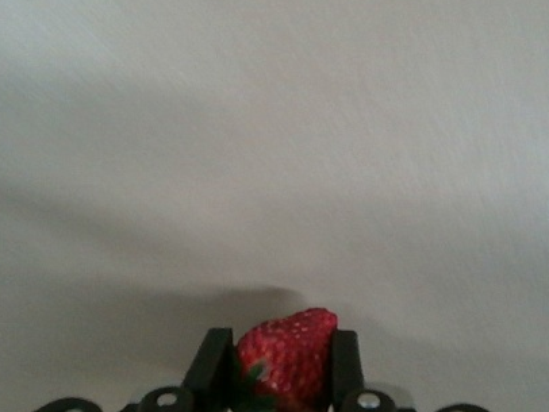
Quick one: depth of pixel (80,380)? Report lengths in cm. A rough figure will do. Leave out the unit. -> 18
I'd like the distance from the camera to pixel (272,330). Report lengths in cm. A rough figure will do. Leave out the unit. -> 14
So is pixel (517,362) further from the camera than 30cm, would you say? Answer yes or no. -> no
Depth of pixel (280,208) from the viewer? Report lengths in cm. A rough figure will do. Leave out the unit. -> 17
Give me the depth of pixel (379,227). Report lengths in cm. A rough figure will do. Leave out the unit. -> 17
